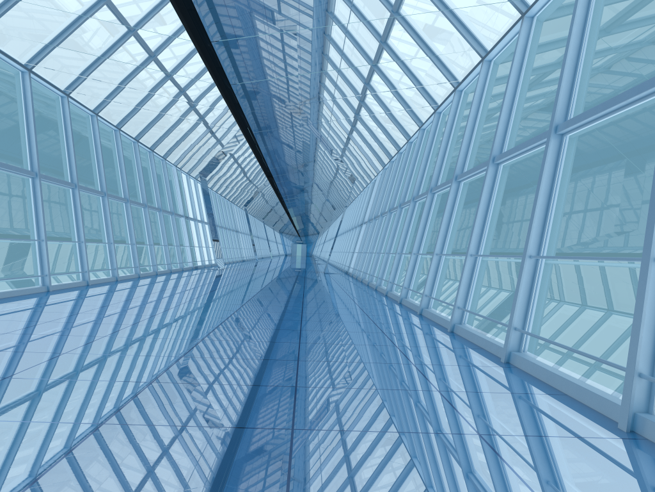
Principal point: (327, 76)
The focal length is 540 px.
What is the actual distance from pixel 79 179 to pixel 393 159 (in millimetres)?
19954

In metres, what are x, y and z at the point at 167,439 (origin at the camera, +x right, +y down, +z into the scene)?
(-0.79, 1.79, 2.68)

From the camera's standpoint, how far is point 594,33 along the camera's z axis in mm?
41319

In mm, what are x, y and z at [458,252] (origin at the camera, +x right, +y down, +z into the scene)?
(5199, 6941, 21420)

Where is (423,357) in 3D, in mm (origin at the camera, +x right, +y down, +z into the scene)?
(903, 2629, 5078)

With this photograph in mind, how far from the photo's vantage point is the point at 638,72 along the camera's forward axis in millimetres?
41049

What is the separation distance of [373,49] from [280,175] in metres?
12.8

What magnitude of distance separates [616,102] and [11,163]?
1429 inches

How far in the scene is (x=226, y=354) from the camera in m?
4.89

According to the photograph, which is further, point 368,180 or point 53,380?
point 368,180

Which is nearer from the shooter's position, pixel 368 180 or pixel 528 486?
pixel 528 486

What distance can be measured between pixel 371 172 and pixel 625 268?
64.6ft

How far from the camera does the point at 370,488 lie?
221 cm

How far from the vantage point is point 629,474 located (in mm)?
2454

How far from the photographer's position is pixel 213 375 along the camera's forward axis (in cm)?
408

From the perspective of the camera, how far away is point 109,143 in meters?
34.1

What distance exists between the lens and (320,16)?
7.11 meters

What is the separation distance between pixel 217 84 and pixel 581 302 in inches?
1116

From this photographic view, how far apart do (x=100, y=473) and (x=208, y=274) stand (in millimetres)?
18357

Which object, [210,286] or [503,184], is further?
[503,184]

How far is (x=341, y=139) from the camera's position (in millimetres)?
15580

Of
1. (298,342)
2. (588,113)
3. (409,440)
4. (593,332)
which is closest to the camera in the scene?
(409,440)

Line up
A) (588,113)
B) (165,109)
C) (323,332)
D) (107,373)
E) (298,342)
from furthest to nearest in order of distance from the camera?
(165,109)
(323,332)
(298,342)
(588,113)
(107,373)
